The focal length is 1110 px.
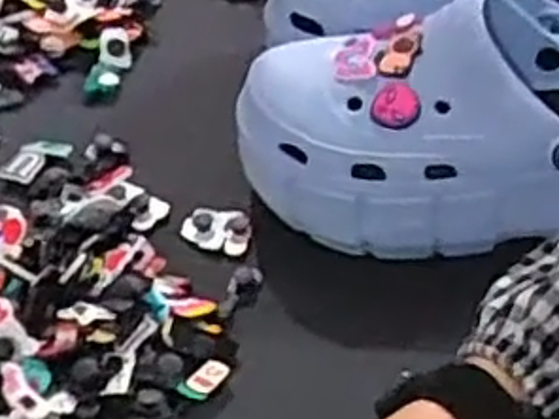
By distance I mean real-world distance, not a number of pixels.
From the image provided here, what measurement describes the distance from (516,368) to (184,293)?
0.828ft

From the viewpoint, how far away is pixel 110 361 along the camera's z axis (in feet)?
1.779

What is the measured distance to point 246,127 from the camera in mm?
601

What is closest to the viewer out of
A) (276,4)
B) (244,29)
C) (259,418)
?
(259,418)

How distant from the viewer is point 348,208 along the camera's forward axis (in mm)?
578

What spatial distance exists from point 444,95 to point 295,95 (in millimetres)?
78

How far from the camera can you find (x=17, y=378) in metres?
0.532

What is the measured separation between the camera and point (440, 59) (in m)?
0.569

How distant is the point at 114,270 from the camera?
57.7 cm

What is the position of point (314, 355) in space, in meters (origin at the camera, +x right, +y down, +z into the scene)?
(0.017, 0.073, 0.556)

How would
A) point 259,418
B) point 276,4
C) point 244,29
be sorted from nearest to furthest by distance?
point 259,418 → point 276,4 → point 244,29

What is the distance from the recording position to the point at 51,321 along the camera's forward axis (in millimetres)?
555

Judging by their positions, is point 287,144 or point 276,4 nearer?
point 287,144

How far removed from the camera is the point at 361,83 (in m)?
0.578

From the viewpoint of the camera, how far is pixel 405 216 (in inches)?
22.54

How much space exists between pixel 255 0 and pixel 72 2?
0.125m

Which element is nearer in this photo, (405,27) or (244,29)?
(405,27)

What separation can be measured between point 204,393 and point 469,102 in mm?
196

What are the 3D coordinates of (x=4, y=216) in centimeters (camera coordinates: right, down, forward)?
(-14.9, 0.4, 62.1)

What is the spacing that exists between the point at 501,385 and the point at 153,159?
0.346 meters

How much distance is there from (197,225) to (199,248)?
0.016m

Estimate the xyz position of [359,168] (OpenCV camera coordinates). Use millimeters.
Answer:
(41, -21, 568)
